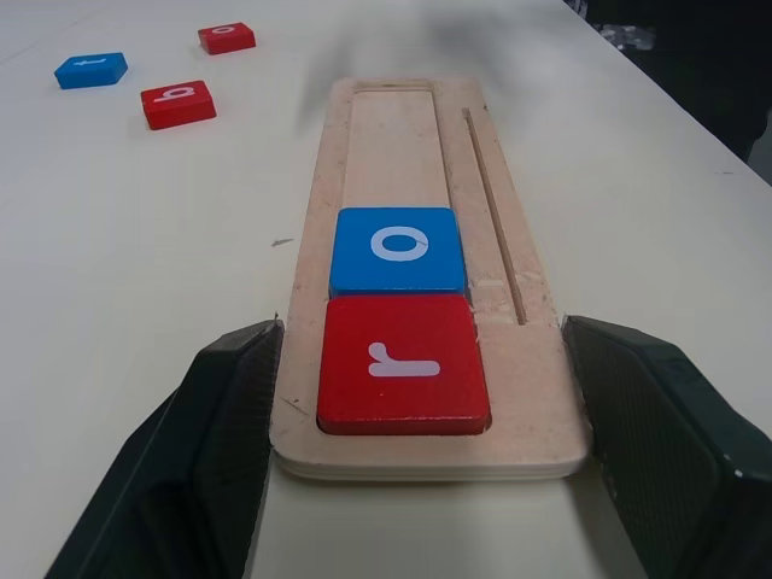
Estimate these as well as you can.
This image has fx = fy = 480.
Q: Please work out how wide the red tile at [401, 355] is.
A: Around 29 millimeters
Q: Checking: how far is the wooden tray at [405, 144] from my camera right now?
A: Around 159 millimeters
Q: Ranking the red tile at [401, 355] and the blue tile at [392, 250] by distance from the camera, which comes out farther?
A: The blue tile
